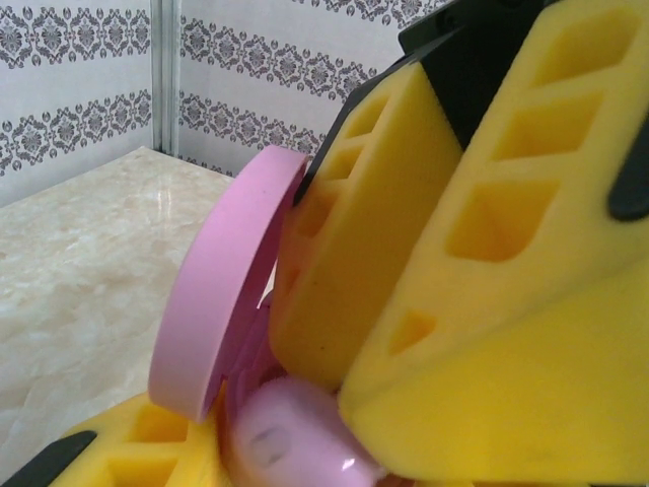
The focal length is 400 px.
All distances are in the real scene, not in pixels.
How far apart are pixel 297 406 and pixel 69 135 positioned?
28.11 inches

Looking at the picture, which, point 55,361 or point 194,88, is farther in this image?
point 194,88

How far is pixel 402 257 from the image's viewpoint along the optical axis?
0.072 metres

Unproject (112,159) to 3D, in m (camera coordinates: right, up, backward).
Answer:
(-0.377, 0.159, -0.726)

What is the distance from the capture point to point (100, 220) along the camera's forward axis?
0.561 metres

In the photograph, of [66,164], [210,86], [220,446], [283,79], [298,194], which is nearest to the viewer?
[220,446]

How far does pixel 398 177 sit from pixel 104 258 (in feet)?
1.682

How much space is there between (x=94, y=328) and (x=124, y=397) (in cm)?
9.3

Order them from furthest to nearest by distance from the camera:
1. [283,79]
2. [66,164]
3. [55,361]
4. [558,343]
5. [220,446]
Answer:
1. [283,79]
2. [66,164]
3. [55,361]
4. [220,446]
5. [558,343]

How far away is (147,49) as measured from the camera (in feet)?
2.353

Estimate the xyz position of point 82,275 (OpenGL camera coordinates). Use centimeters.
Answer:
(-27.7, -3.4, -46.6)

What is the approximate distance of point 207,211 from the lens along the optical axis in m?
0.637

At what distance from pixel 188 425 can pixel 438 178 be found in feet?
0.206

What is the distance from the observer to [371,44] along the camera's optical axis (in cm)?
63.8

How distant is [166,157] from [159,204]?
178 mm

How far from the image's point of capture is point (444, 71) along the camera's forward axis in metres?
0.078

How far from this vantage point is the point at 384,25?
61.9 cm

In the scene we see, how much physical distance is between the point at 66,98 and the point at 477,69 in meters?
0.684

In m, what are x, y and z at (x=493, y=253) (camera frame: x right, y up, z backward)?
(0.021, -0.001, -0.048)

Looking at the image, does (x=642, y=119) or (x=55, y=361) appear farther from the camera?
(x=55, y=361)

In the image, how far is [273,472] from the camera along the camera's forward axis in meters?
0.054

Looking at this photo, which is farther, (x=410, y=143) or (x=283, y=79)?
(x=283, y=79)

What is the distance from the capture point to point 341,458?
2.11 inches
